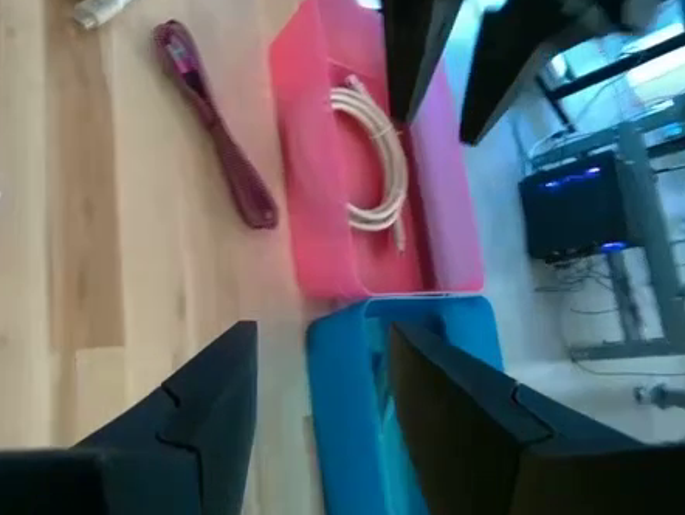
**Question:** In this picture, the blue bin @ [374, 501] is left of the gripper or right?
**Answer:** Right, I think.

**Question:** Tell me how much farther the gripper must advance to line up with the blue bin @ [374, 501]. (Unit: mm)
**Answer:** About 157 mm, forward only.

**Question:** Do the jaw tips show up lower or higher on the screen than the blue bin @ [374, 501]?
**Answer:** The jaw tips are higher in the image.

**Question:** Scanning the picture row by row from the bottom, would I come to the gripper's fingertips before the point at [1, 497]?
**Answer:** No.

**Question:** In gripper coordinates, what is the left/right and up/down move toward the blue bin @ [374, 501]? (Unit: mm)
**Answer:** The gripper should go 50 mm right and 215 mm down.

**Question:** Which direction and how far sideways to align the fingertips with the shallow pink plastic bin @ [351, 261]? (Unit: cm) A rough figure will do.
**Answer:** I'd say 4 cm right.

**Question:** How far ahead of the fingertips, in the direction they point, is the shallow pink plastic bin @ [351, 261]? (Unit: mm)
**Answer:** Close to 235 mm.

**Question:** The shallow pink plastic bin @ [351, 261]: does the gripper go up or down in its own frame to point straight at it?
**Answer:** The gripper should go down.

